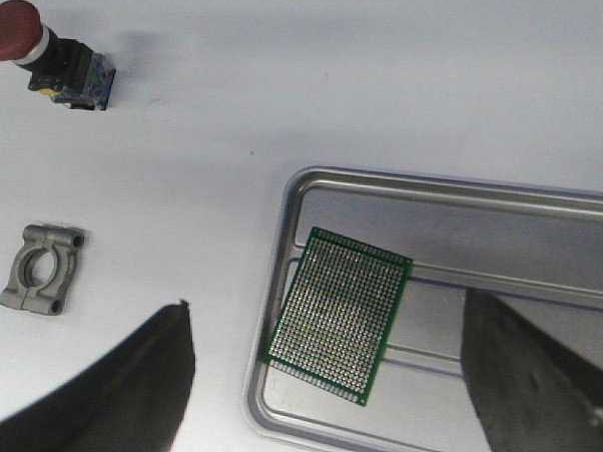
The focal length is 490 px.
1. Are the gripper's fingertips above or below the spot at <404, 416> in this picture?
The gripper's fingertips appear above the spot at <404, 416> in the picture.
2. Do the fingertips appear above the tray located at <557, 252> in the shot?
No.
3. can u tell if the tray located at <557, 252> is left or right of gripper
Pretty sure it's right.
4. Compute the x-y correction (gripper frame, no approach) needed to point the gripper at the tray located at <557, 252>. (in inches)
It's 4.7 inches to the right and 1.7 inches down in the gripper's frame.
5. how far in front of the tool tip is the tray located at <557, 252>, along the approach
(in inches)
5.2 inches in the pointing direction.
